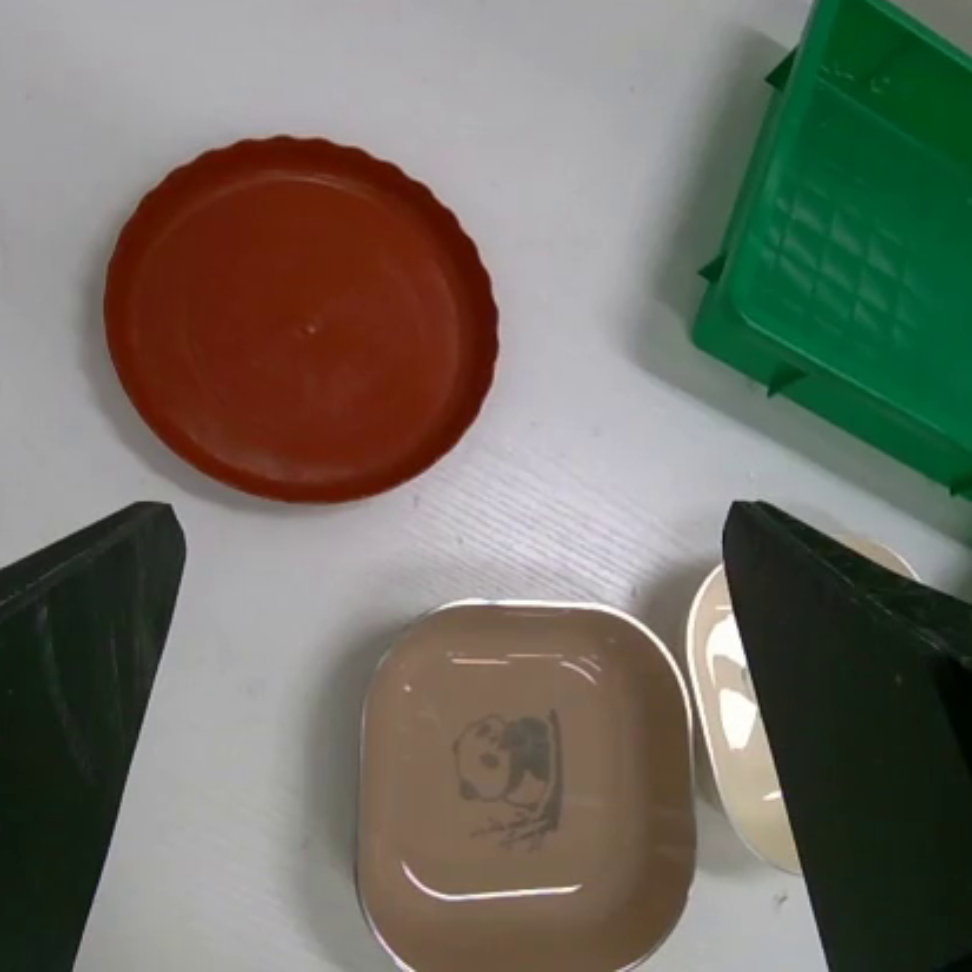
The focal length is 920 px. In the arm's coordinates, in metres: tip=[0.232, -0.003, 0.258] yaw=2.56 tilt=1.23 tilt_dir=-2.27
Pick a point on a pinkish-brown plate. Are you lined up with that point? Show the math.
Pinkish-brown plate: pixel (528, 836)
Where the gripper would land if it went straight down: (278, 644)
Gap right in the image: about 0.108 m
Gap up in the image: about -0.077 m
Image right, in the arm's axes = (cos(yaw), sin(yaw)) = (cos(2.56), sin(2.56)) = (-0.836, 0.549)
Image up, in the arm's axes = (-sin(yaw), cos(yaw)) = (-0.549, -0.836)
Move = gap right * image right + gap up * image up = 0.108 * (-0.836, 0.549) + (-0.077) * (-0.549, -0.836) = (-0.048, 0.124) m
Target = tip + move = (0.232, -0.003) + (-0.048, 0.124) = (0.184, 0.121) m
Length of the move = sqrt((-0.048)^2 + 0.124^2) = 0.133 m
Lined up (within 0.02 m)? 0.133 >= 0.02, so no
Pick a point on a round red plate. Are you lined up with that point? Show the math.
Round red plate: pixel (302, 318)
Where the gripper would land if it went straight down: (278, 644)
Gap right in the image: about 0.001 m
Gap up in the image: about 0.143 m
Image right, in the arm's axes = (cos(yaw), sin(yaw)) = (cos(2.56), sin(2.56)) = (-0.836, 0.549)
Image up, in the arm's axes = (-sin(yaw), cos(yaw)) = (-0.549, -0.836)
Move = gap right * image right + gap up * image up = 0.001 * (-0.836, 0.549) + 0.143 * (-0.549, -0.836) = (-0.079, -0.119) m
Target = tip + move = (0.232, -0.003) + (-0.079, -0.119) = (0.153, -0.122) m
Length of the move = sqrt((-0.079)^2 + (-0.119)^2) = 0.143 m
Lined up (within 0.02 m)? 0.143 >= 0.02, so no
